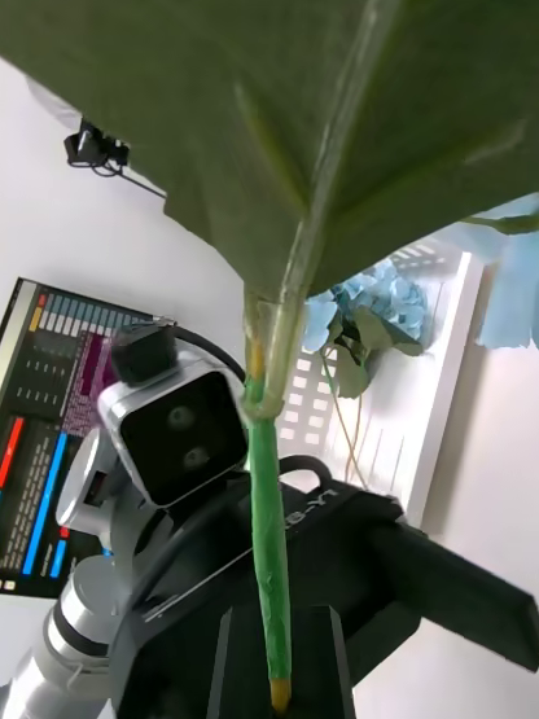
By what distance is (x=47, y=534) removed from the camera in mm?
1713

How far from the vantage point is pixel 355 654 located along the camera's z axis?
0.18m

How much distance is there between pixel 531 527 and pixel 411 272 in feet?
1.04

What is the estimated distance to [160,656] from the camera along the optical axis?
0.15m

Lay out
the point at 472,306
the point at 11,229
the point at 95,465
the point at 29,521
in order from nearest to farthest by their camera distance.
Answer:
1. the point at 95,465
2. the point at 472,306
3. the point at 29,521
4. the point at 11,229

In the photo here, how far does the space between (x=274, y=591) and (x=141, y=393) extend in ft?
0.30

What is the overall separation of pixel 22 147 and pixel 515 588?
89.90 inches

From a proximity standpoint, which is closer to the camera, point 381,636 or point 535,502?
point 381,636

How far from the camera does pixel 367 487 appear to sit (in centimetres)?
61.0

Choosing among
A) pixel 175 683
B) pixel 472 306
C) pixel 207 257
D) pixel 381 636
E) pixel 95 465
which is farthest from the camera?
pixel 207 257

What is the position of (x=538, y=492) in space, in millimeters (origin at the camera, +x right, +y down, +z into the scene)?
(216, 107, 403)

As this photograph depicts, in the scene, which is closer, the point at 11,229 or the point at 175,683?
the point at 175,683

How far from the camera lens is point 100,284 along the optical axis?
2.05 m

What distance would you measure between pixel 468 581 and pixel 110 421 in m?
0.12

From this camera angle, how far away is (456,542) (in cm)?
47.0

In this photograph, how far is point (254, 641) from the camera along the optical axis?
0.10 m

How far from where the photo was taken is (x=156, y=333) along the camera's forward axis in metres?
0.17

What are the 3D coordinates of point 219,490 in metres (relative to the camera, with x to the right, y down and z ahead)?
(-0.019, 0.051, 0.196)

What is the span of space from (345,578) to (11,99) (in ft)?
7.60

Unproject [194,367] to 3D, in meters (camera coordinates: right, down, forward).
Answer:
(-0.025, 0.003, 0.172)

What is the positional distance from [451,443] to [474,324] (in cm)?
12.2

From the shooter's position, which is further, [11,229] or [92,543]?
[11,229]

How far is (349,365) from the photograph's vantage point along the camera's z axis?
677 mm
